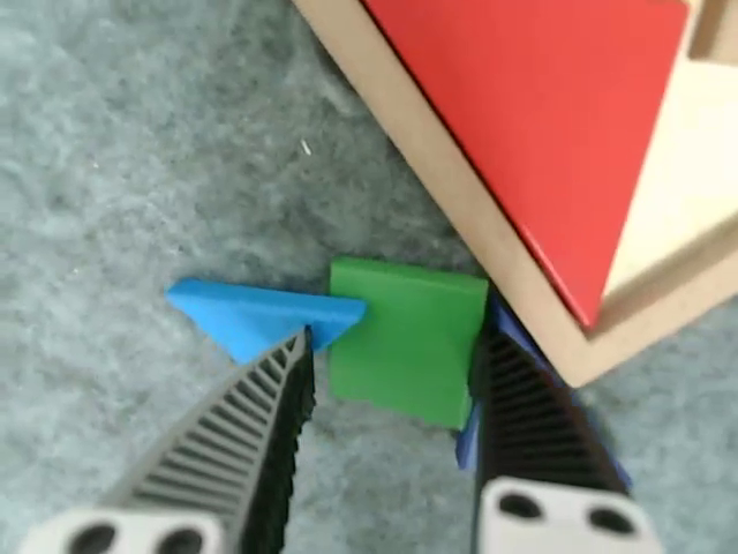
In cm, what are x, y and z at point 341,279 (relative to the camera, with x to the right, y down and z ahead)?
(-0.3, 0.2, 11.1)

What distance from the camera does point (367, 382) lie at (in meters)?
0.121

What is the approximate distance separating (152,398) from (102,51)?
81mm

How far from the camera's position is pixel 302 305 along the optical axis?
112 mm

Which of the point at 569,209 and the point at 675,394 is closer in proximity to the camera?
the point at 569,209

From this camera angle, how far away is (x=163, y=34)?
0.099 metres

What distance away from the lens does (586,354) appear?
11.7 cm

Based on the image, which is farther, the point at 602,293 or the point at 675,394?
the point at 675,394

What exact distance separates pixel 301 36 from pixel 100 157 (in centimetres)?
4.8

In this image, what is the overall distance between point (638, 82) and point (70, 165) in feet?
0.367

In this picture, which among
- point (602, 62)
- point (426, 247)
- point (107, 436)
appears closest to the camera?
point (602, 62)

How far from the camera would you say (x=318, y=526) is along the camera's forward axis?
0.149m

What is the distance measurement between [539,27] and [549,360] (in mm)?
69

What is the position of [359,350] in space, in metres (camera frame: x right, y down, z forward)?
(0.000, 0.018, 0.117)

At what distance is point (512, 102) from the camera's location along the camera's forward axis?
96 millimetres

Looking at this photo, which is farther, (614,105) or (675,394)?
(675,394)

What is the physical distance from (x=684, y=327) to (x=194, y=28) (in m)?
0.123

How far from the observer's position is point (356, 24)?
0.090m

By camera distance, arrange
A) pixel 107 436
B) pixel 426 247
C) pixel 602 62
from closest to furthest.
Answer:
pixel 602 62 → pixel 426 247 → pixel 107 436

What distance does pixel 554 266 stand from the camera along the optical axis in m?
0.108

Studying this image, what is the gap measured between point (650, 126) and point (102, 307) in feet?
0.399

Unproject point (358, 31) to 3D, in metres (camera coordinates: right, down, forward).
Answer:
(0.000, -0.041, 0.091)

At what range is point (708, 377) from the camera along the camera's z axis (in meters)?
0.129
